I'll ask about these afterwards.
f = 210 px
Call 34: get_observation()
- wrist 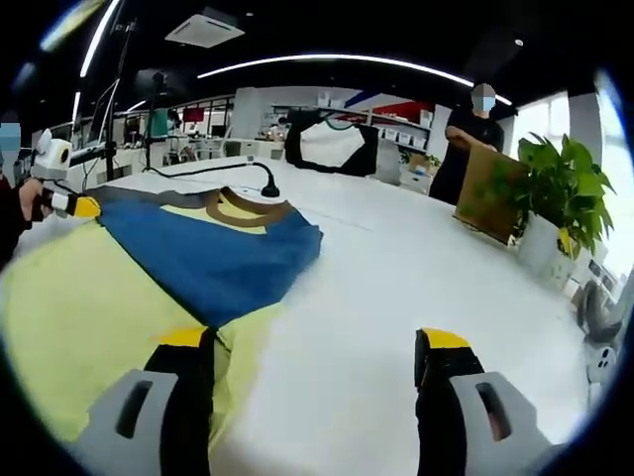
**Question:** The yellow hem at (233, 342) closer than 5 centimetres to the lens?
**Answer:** no

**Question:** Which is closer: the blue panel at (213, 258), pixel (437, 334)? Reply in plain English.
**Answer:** Pixel (437, 334) sits closer.

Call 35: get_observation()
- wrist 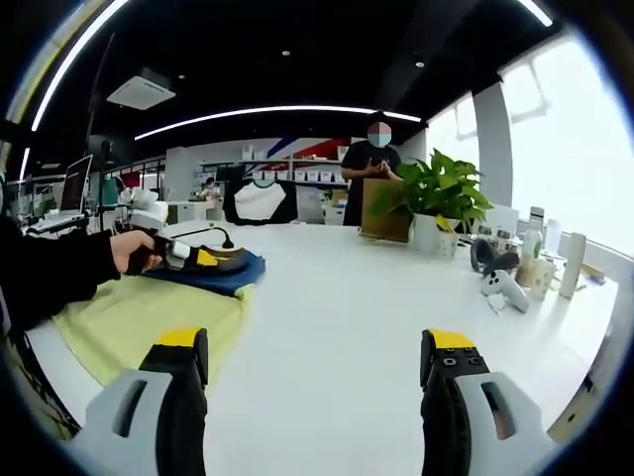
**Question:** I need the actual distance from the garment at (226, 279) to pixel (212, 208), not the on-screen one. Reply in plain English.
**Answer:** Just about 385.0 centimetres.

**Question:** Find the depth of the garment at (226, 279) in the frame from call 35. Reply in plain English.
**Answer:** Roughly 34.8 centimetres from the viewpoint.

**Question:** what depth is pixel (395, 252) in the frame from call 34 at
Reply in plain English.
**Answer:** The depth is 26.5 centimetres.

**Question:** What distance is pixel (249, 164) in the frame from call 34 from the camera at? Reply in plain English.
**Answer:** Roughly 38.4 centimetres from the viewpoint.

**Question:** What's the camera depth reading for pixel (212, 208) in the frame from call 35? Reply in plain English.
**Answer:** It's 368.2 centimetres away.

